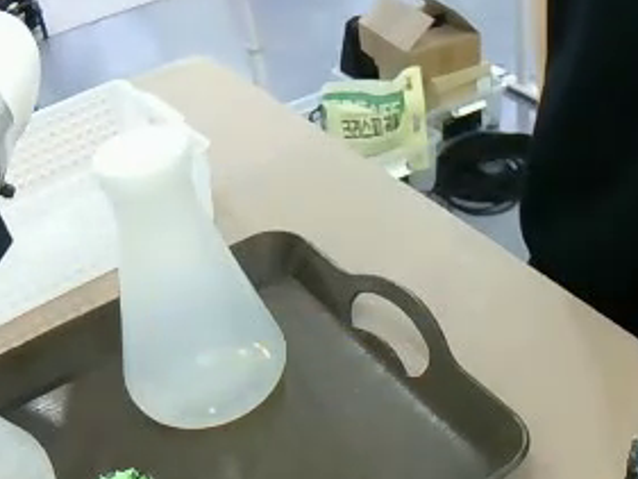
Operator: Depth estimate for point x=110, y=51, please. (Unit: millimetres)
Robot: 3750
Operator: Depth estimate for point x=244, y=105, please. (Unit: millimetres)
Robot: 880
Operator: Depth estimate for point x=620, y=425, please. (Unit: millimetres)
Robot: 443
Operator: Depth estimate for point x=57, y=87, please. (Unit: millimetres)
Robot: 3491
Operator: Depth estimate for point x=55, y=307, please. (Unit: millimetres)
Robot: 619
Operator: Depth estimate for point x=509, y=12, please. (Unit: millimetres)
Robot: 3435
